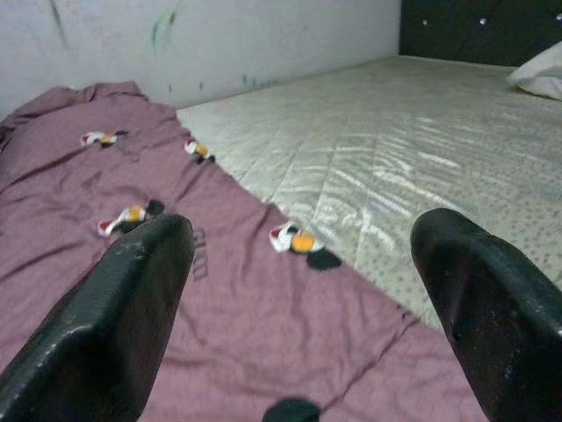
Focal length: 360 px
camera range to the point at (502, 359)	65 mm
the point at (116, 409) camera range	64 mm
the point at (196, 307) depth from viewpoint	462 mm
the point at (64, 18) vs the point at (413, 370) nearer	The point at (413, 370)
